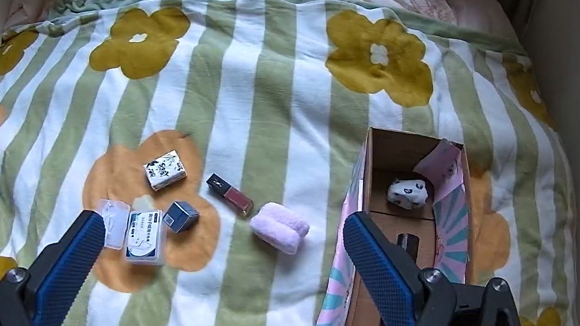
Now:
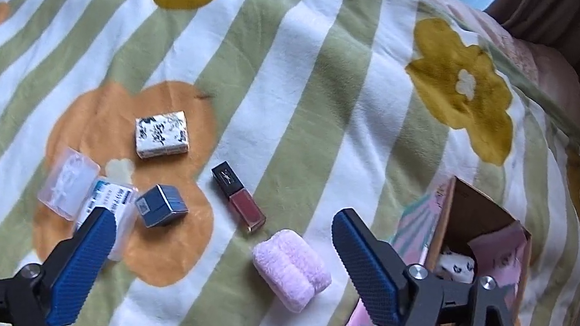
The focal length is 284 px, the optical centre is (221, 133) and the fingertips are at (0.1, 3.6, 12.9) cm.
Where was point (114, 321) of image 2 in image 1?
[174, 307]
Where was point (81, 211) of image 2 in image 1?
[125, 240]
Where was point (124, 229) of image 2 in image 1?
[160, 240]
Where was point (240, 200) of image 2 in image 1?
[232, 195]
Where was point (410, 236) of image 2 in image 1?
[356, 180]
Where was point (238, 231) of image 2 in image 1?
[237, 216]
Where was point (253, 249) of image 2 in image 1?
[250, 223]
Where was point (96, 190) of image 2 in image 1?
[133, 221]
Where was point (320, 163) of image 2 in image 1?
[278, 153]
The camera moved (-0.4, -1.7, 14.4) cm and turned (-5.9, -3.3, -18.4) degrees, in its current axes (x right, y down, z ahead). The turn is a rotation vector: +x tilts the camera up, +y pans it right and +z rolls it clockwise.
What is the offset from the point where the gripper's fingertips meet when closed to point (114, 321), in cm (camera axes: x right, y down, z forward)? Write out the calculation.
Same point in image 1: (174, 307)
Lens distortion: too large to triangulate
Estimated depth ≈ 24.0 cm
Right of the camera ≈ -11.6 cm
Down from the camera ≈ 20.3 cm
Offset = (right, down, depth) - fingertips = (-11.6, 20.3, 24.0) - (0.1, 3.6, 12.9) = (-11.7, 16.7, 11.1) cm
Between the fingers? no
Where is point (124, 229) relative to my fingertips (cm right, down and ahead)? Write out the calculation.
Same point in image 1: (160, 240)
Lens distortion: small
Corrected for the turn = (160, 240) rotated by (5.9, 3.3, 18.4) degrees = (153, 186)
Parallax in y = 186 - 229 = -43 px
Pixels from centre = 186 - 133 = 53 px
Depth = (focal length * move down - pixels from centre * move ahead) / parallax = (284 * (-1.7) - 53 * 14.4) / (-43) = (-482.8 - 763.2) / (-43) = -1246 / (-43) = 29.0 cm
Right of the camera ≈ -10.9 cm
Down from the camera ≈ 10.7 cm
Offset = (right, down, depth) - fingertips = (-10.9, 10.7, 29.0) - (0.1, 3.6, 12.9) = (-11.0, 7.1, 16.1) cm
Between the fingers? no
